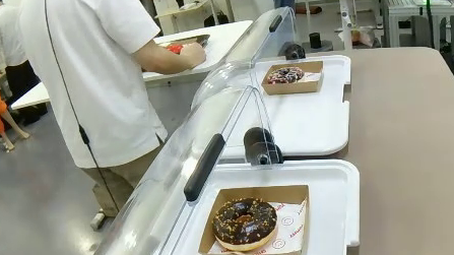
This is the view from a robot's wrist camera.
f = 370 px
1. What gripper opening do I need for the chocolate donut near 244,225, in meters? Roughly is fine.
0.09 meters
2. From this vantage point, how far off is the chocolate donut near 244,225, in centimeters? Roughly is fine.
51 centimeters
